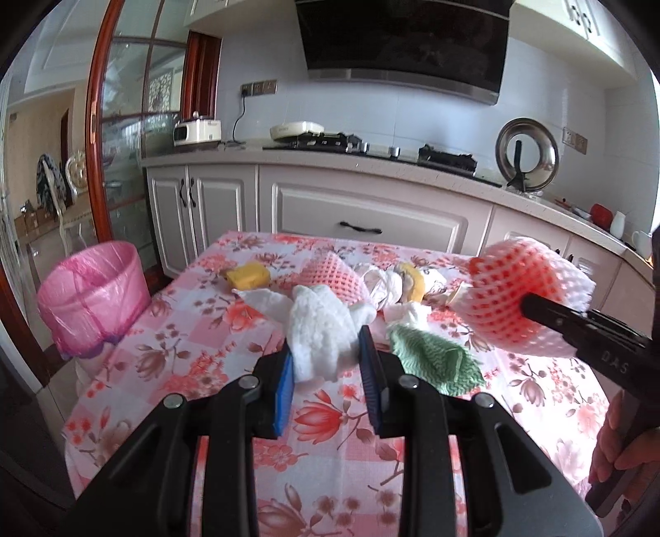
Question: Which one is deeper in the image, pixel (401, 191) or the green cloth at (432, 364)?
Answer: pixel (401, 191)

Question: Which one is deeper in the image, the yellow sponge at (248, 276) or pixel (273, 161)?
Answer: pixel (273, 161)

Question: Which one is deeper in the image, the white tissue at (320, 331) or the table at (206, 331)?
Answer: the table

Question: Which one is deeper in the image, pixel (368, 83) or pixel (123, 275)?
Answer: pixel (368, 83)

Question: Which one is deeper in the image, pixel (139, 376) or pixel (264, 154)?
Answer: pixel (264, 154)

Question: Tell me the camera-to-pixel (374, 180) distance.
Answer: 26.2 in

